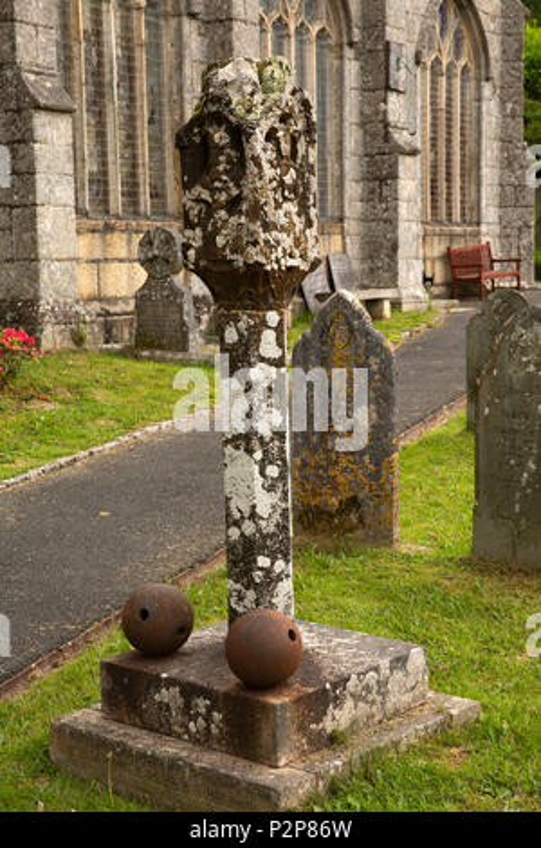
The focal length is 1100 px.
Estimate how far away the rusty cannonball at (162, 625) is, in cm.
414.1
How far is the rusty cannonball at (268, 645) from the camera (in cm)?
371.6
